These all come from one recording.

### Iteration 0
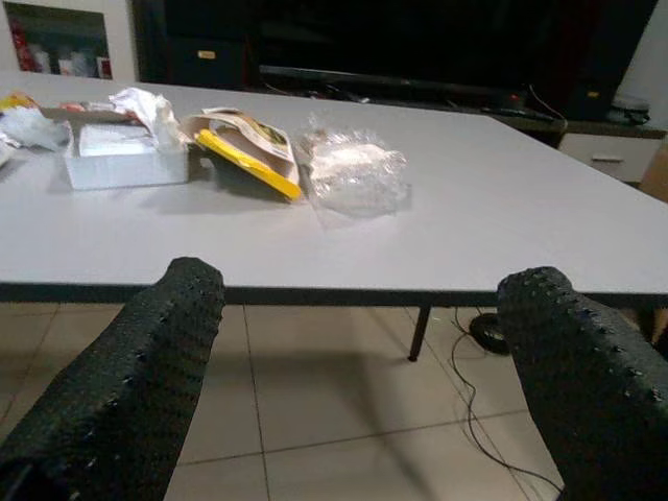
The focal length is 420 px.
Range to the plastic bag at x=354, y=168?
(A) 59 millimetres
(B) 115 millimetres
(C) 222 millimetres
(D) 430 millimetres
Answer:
(D) 430 millimetres
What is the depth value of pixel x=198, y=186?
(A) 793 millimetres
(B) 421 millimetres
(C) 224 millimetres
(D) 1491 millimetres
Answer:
(B) 421 millimetres
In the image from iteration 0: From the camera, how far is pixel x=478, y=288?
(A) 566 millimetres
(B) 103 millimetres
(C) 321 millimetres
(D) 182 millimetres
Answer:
(C) 321 millimetres
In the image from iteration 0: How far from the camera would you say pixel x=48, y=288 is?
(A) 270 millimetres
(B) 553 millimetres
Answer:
(A) 270 millimetres

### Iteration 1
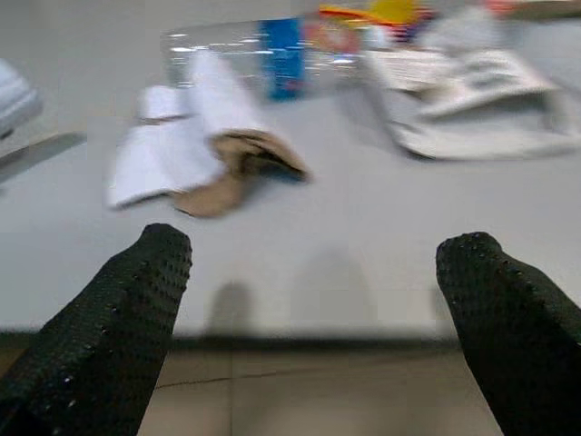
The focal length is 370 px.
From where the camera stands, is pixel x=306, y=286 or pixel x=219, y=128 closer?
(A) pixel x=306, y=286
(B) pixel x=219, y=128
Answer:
(A) pixel x=306, y=286
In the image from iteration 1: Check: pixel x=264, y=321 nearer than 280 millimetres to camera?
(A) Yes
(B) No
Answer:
(A) Yes

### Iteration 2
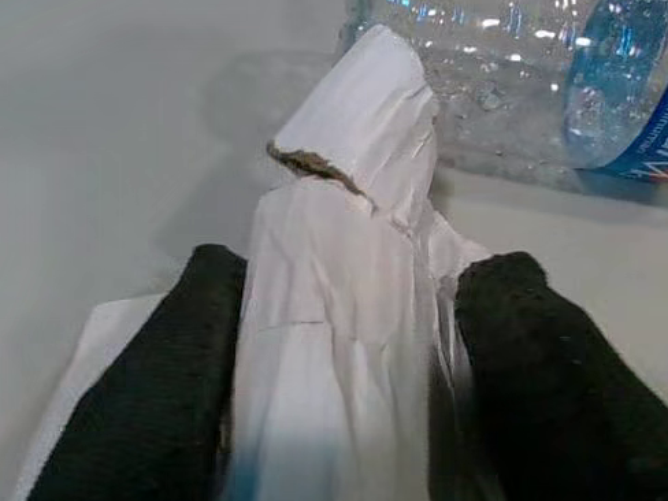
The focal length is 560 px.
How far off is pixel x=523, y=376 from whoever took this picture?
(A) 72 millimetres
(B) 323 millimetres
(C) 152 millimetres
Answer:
(A) 72 millimetres
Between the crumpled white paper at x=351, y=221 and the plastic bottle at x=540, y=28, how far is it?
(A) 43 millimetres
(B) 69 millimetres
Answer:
(B) 69 millimetres
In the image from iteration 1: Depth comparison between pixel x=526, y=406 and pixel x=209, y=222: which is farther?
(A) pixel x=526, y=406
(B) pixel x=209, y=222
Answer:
(B) pixel x=209, y=222
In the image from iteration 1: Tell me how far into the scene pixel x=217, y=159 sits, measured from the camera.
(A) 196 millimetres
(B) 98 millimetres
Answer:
(A) 196 millimetres

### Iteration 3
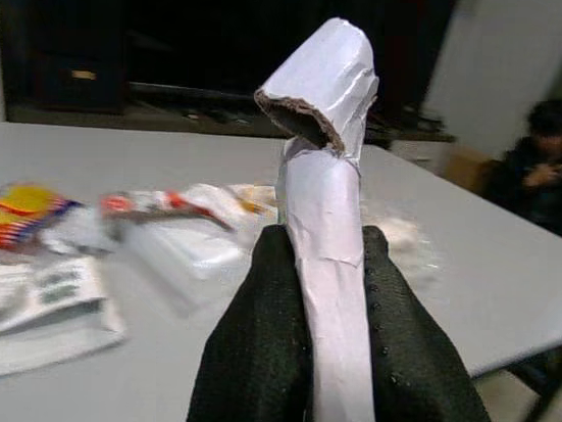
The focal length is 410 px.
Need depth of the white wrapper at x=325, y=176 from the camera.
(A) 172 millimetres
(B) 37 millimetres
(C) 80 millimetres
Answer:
(C) 80 millimetres
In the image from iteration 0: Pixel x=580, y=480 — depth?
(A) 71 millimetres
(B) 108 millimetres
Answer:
(A) 71 millimetres
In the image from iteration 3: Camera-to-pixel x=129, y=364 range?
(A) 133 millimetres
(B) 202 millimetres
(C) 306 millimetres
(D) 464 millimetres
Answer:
(C) 306 millimetres
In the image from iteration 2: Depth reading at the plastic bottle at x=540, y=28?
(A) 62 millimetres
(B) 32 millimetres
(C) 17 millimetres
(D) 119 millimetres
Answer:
(D) 119 millimetres
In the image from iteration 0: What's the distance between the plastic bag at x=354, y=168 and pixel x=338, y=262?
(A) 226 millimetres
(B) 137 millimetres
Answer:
(B) 137 millimetres
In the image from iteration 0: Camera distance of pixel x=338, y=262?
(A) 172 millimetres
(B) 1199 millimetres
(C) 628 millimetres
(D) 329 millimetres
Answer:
(D) 329 millimetres
